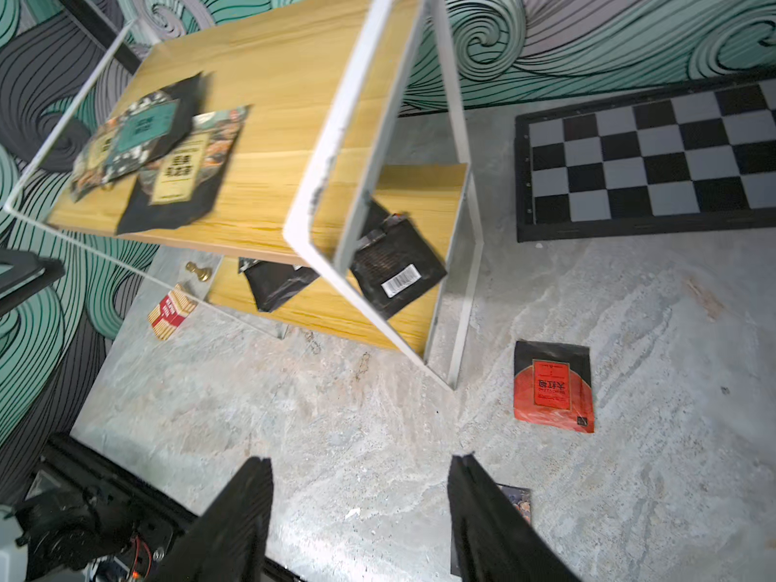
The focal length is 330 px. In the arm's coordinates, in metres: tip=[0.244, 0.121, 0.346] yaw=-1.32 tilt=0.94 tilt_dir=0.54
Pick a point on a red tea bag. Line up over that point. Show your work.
Red tea bag: at (551, 387)
Going straight down, the gripper lands at: (459, 452)
Error right in the picture ≈ 0.109 m
Error up in the picture ≈ 0.064 m
Picture right, in the arm's axes = (cos(yaw), sin(yaw)) = (cos(-1.32), sin(-1.32)) = (0.248, -0.969)
Picture up, in the arm's axes = (-sin(yaw), cos(yaw)) = (0.969, 0.248)
Move = error right × picture right + error up × picture up = 0.109 × (0.248, -0.969) + 0.064 × (0.969, 0.248) = (0.089, -0.090) m
Target = tip + move = (0.244, 0.121) + (0.089, -0.090) = (0.333, 0.031) m
Distance to move = √(0.089² + (-0.090)²) = 0.127 m
Lined up to begin with (within 0.02 m)? 0.127 ≥ 0.02, so no
